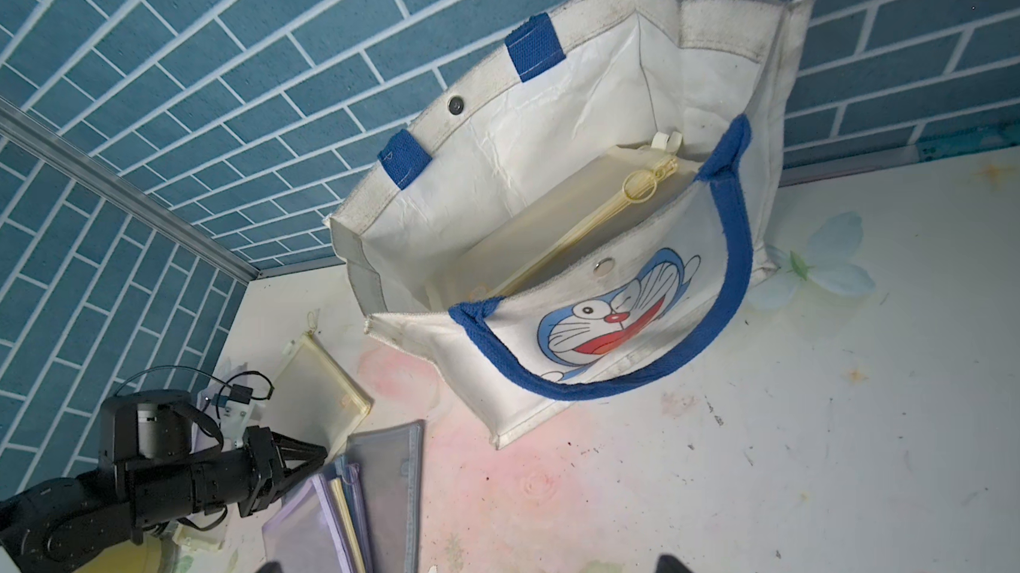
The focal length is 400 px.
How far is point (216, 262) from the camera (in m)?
0.817
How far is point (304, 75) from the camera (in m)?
0.438
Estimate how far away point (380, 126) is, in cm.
48.0
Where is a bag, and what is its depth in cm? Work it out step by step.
Location: (618, 69)
Edges: (491, 53), (727, 321)
Span in pixels = sqrt((727 - 491)**2 + (321 - 53)**2) = 357 px
Real span ~ 27.6 cm
Depth = focal length * real span / span in pixels = 400 * 27.6 / 357 = 30.9 cm
